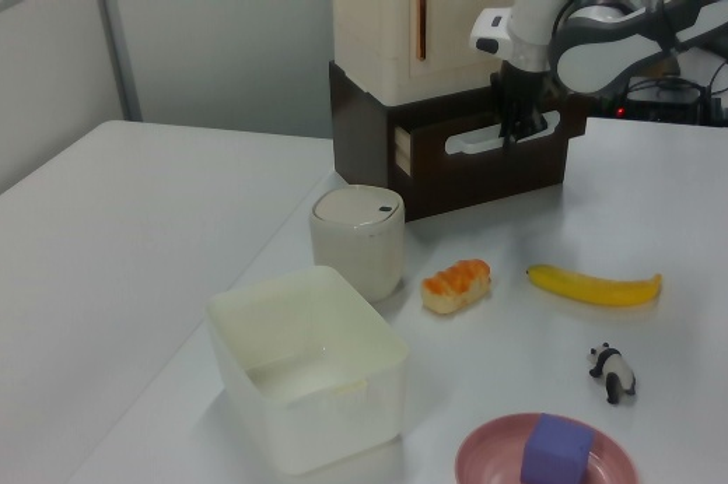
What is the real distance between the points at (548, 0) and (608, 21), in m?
0.10
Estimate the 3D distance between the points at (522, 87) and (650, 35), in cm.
25.3
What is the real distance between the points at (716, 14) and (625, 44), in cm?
9.9
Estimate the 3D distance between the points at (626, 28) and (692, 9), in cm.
7.3
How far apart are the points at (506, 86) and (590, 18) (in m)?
0.21
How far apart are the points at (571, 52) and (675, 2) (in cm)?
12.4
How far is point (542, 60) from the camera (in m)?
1.15
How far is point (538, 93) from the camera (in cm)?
121.6
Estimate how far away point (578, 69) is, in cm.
102.6
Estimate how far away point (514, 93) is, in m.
1.22
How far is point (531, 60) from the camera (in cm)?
115.6
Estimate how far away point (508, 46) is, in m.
1.16
